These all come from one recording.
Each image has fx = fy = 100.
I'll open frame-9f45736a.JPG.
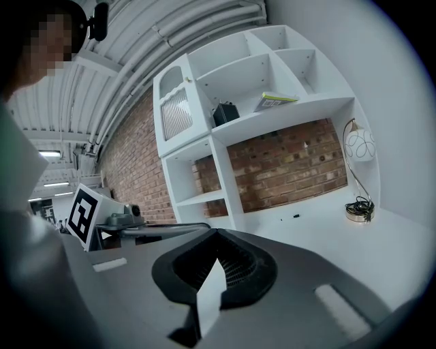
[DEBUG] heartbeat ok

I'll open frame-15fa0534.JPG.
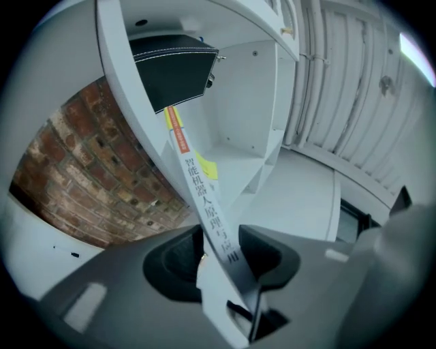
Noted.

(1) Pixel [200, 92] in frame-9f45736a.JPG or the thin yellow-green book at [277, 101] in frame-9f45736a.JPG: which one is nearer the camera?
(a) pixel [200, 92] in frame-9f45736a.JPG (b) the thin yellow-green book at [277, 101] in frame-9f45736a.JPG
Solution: b
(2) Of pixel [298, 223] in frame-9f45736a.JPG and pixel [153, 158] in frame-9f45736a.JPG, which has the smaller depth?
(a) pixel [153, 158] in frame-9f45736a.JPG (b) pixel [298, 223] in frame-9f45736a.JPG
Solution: b
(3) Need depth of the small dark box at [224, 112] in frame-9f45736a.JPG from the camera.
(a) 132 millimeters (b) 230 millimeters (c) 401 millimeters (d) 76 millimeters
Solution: c
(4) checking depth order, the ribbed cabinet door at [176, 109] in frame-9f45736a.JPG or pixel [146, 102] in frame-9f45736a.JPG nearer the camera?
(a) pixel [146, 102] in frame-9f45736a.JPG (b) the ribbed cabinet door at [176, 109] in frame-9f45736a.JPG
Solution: b
